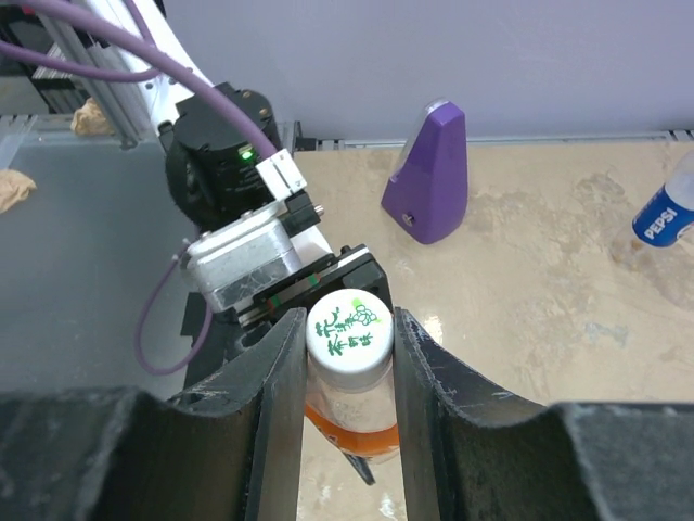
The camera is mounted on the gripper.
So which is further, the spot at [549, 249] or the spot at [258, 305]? The spot at [549, 249]
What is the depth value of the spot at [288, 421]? About 10.3 centimetres
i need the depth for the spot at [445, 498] About 7.0 centimetres
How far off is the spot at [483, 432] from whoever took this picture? About 4.7 centimetres
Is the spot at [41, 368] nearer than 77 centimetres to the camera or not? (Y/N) Y
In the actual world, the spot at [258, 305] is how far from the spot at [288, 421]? About 12.7 centimetres
